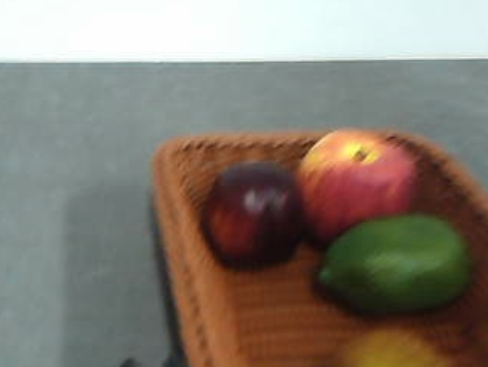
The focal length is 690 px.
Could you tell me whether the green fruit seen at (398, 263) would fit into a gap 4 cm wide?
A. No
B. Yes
A. No
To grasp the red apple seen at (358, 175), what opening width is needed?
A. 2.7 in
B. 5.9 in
A. 2.7 in
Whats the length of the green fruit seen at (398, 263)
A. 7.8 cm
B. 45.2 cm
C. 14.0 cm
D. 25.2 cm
A. 7.8 cm
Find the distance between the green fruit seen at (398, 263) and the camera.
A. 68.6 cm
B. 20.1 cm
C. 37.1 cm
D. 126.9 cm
C. 37.1 cm
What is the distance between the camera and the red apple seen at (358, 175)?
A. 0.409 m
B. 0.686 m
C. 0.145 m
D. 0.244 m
A. 0.409 m
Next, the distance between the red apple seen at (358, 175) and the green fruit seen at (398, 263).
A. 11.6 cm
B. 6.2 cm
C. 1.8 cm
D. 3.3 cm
B. 6.2 cm
